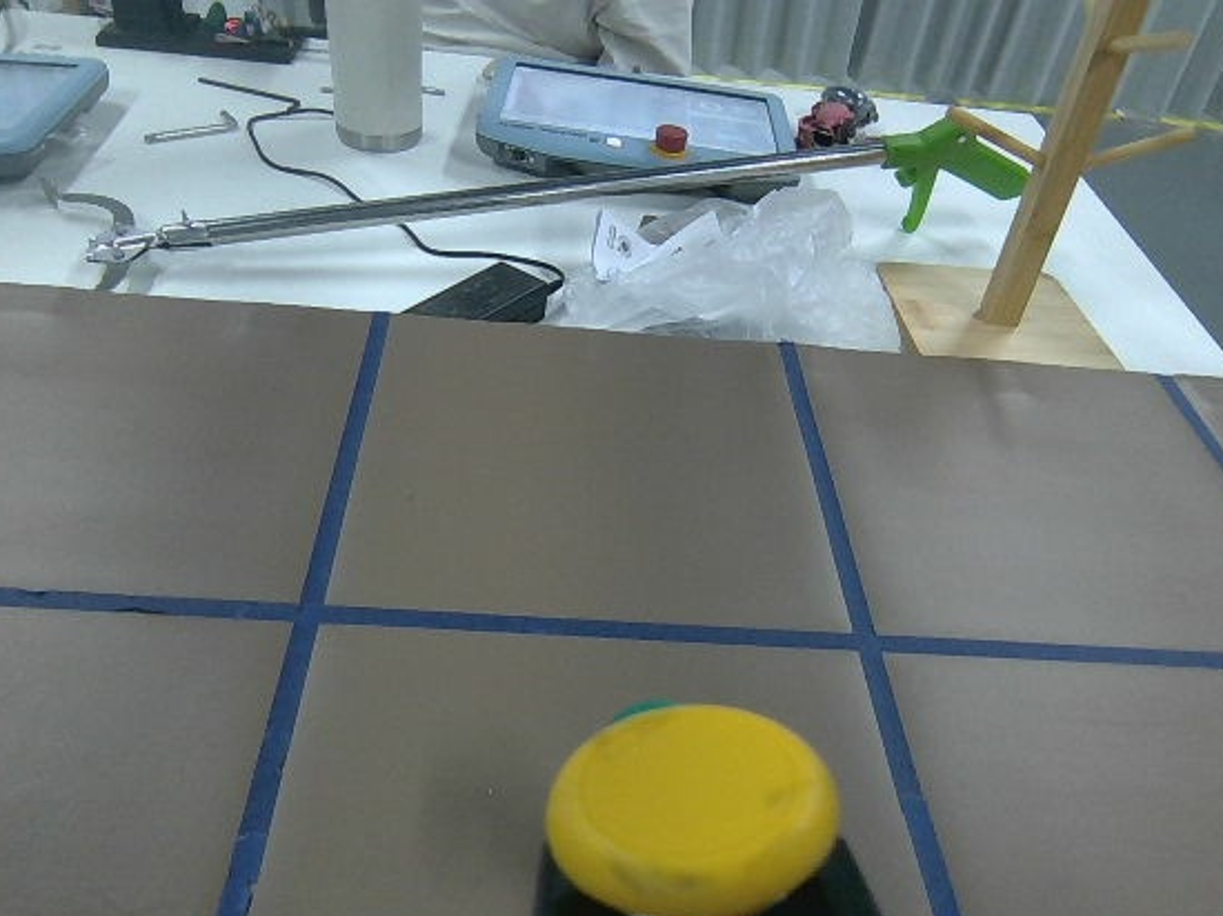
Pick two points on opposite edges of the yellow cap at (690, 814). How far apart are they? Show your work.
Physical span ≈ 4.0 cm
Opposite edges: (548, 814), (837, 814)
Span in pixels = 837 - 548 = 289 px
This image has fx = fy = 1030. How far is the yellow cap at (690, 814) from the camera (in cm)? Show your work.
Distance = focal length × physical span / span in pixels = 1030 × 4.0 / 289 = 14.3 cm
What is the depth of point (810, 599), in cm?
46.1
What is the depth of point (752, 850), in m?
0.135
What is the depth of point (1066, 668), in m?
0.445
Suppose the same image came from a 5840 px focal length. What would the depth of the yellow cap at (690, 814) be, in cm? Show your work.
Distance = focal length × physical span / span in pixels = 5840 × 4.0 / 289 = 80.8 cm
